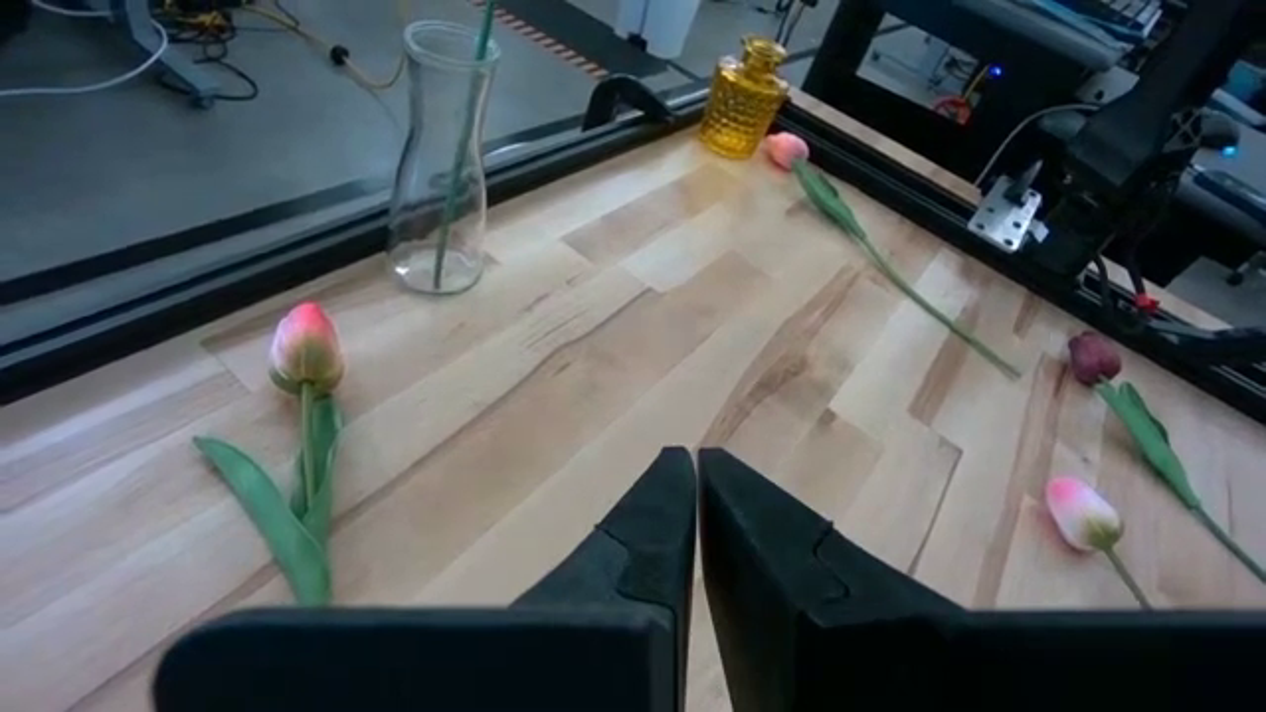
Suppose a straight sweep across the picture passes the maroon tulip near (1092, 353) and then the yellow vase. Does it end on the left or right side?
left

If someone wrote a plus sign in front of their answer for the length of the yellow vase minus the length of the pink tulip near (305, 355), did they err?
no

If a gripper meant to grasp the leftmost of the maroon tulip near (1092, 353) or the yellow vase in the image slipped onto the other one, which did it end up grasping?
the maroon tulip

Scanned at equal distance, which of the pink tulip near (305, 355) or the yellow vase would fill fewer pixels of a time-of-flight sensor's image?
the pink tulip

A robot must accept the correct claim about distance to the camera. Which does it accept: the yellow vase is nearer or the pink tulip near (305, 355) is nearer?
the pink tulip is nearer

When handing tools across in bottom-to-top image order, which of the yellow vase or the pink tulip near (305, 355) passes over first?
the pink tulip

